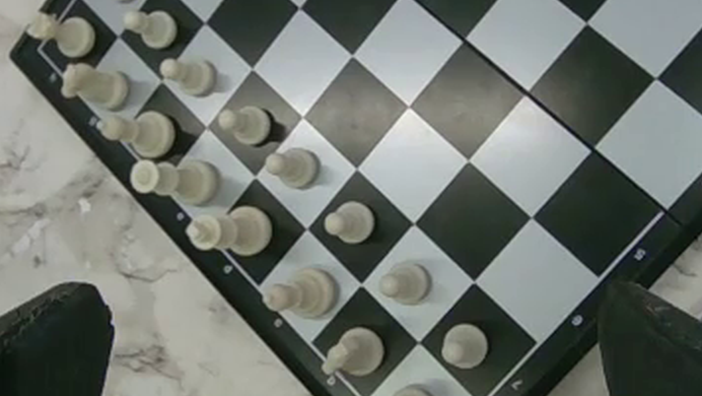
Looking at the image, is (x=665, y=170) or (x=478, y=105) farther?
(x=478, y=105)

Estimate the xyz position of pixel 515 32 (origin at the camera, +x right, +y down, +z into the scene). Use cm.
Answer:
(6.1, -6.1, 31.2)

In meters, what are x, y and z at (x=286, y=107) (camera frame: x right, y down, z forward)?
(-0.026, -0.037, 0.347)

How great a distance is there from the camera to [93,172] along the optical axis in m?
0.404

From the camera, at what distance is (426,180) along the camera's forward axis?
32.2 centimetres

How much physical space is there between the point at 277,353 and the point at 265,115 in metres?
0.096

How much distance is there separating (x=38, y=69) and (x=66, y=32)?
0.026m

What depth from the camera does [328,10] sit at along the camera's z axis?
34.2 centimetres

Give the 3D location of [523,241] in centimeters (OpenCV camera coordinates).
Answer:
(6.2, 1.6, 30.7)

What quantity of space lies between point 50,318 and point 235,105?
23.6cm

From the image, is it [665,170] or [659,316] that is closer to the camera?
[659,316]

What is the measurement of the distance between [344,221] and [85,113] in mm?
145

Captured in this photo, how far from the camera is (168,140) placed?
36.2 cm

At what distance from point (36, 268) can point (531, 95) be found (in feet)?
0.823

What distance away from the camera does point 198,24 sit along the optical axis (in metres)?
0.365

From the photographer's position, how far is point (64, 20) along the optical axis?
1.291ft

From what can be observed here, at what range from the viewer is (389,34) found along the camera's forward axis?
33.1 centimetres

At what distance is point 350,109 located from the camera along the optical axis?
336 mm

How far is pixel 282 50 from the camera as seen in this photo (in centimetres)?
34.9

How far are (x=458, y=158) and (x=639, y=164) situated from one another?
65 mm

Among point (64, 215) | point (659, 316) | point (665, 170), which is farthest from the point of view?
point (64, 215)

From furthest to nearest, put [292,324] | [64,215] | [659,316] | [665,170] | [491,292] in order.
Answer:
[64,215], [292,324], [491,292], [665,170], [659,316]

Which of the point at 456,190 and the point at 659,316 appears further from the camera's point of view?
the point at 456,190
